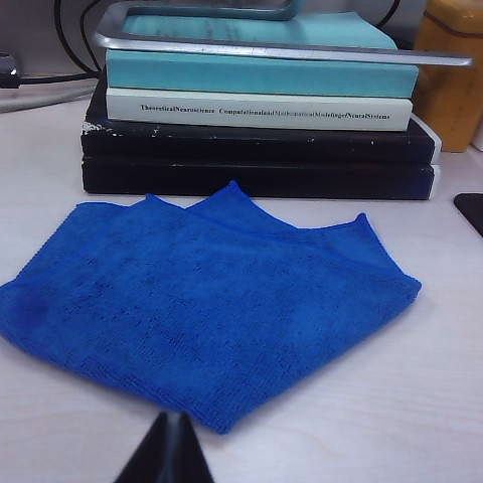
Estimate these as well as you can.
gripper approach distance the rag (cm) = 14.6
